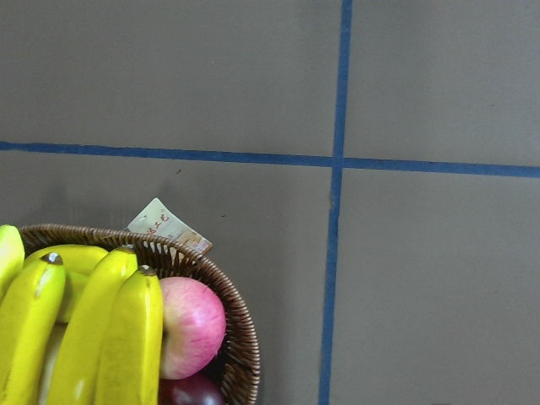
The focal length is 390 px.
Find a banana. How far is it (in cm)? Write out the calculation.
Pixel: (128, 370)
Edges: (106, 334), (161, 338)
Size in pixels = sqrt((161 - 106)**2 + (338 - 334)**2) = 55 px
True size ~ 3.9 cm
Depth = focal length * true size / size in pixels = 390 * 3.9 / 55 = 27.7 cm
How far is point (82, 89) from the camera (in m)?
0.414
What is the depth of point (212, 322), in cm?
32.0
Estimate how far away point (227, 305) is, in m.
0.352
